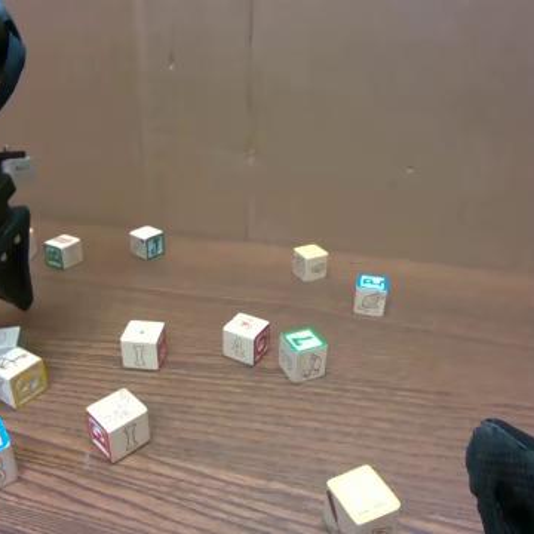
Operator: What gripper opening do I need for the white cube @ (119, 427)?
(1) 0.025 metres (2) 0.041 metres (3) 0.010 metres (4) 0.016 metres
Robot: (2)
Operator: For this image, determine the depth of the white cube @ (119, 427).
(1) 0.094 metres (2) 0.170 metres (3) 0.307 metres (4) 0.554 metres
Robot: (3)
